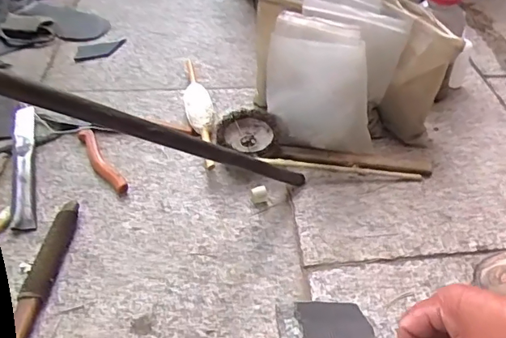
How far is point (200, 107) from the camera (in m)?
0.611
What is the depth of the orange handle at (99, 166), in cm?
54.5
